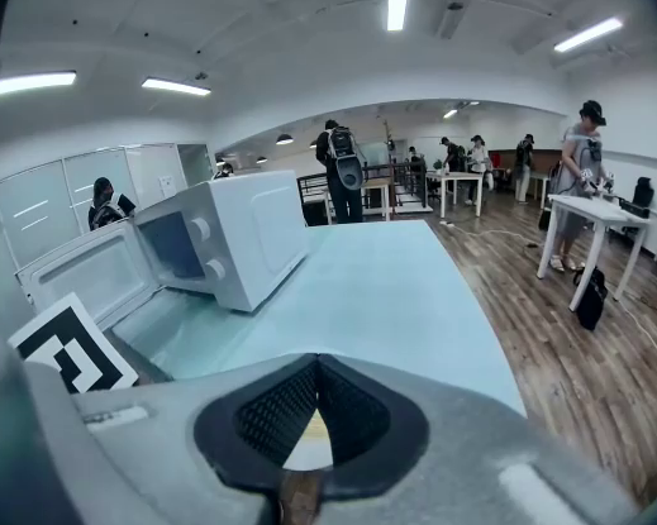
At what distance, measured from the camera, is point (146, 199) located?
2472 mm

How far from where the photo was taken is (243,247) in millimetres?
314

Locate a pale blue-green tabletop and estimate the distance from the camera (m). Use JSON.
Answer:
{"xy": [393, 289], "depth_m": 0.378}

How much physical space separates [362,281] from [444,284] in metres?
0.174

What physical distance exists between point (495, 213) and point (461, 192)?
164.5 cm

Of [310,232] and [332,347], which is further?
[310,232]

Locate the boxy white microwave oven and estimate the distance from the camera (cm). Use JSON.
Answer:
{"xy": [242, 232], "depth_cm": 30.8}

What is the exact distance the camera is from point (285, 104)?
10.311 ft

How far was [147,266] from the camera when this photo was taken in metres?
0.452

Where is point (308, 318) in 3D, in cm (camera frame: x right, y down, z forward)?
(-3.6, 10.1, 33.5)

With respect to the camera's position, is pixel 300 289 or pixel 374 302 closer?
pixel 374 302

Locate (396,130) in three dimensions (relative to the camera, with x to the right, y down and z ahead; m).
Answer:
(1.985, -3.751, 4.652)

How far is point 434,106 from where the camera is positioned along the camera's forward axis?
13.372 feet

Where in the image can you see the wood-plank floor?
(595, 363)

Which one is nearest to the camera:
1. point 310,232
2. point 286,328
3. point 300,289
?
point 286,328

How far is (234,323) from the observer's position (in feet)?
1.115

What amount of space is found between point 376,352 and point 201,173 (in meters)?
5.193

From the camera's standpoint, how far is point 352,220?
2.608 meters

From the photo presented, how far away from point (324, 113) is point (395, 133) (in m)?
2.679

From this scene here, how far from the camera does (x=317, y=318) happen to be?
33.2 cm
